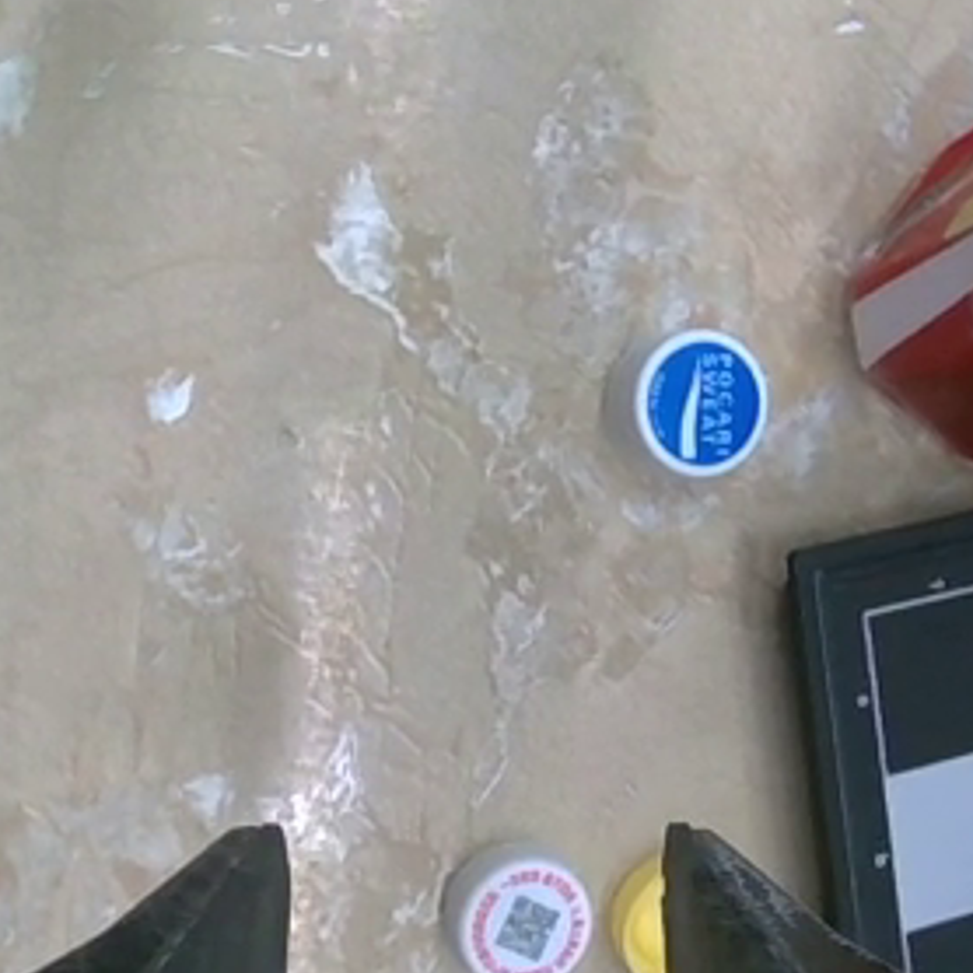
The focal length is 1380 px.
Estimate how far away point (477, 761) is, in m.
0.288
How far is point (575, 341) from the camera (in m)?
0.280
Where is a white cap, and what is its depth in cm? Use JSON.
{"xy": [516, 908], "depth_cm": 28.4}
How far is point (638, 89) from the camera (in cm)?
27.6
